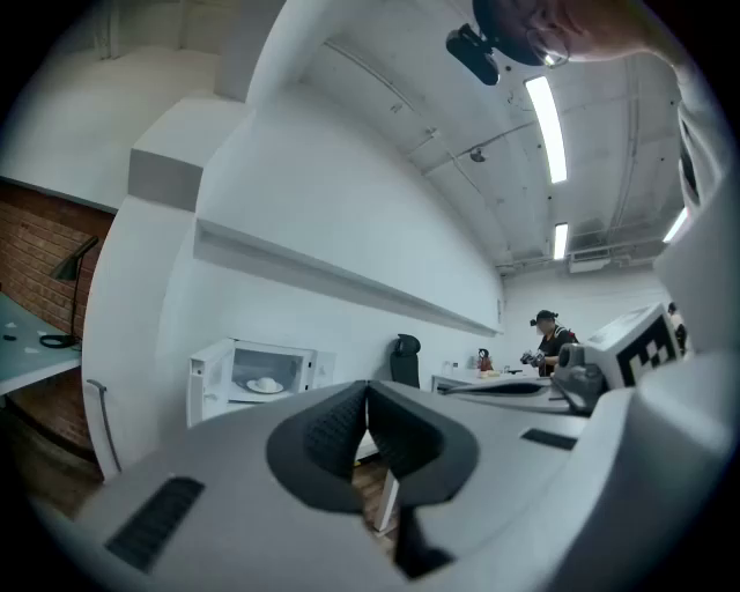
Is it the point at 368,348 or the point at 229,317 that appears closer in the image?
the point at 229,317

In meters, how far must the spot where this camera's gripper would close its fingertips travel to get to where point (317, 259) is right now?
0.89

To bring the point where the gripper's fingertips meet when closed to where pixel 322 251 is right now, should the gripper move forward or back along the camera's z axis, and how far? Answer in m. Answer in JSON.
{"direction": "forward", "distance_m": 0.818}

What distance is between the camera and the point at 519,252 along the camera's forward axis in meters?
3.22

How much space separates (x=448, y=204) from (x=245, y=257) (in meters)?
2.56

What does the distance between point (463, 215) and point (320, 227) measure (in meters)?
2.64

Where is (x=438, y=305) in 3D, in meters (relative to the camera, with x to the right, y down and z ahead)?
(0.677, 0.111, 1.661)

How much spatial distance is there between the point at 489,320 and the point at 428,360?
2.01 m

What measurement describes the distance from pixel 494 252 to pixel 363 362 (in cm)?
390.1

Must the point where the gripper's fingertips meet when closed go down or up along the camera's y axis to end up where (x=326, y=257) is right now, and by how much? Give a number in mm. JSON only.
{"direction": "up", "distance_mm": 263}

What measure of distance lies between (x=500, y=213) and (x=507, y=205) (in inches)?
8.03

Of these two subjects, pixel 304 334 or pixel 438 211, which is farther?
pixel 438 211

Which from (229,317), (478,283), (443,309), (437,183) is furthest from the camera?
(478,283)

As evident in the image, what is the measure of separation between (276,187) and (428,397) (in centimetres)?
107.6

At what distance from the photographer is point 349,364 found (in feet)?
3.71

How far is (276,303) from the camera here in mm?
891

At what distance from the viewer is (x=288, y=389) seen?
2.260ft

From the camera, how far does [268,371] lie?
0.78 metres

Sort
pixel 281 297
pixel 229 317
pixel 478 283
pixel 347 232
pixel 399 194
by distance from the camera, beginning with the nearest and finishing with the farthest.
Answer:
pixel 229 317
pixel 281 297
pixel 347 232
pixel 399 194
pixel 478 283

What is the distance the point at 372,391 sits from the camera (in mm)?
101

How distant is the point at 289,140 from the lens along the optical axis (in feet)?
2.72

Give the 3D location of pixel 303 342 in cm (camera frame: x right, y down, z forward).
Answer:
(-38.9, 28.1, 95.8)

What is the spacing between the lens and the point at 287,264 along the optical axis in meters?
0.95

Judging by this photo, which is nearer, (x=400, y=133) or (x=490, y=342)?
(x=400, y=133)

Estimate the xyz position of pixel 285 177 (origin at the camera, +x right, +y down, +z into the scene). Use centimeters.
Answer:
(-47.7, -65.6, 80.9)

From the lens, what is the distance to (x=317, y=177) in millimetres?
941

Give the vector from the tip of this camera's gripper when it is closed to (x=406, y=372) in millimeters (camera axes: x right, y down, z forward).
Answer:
(289, 596, 1248)
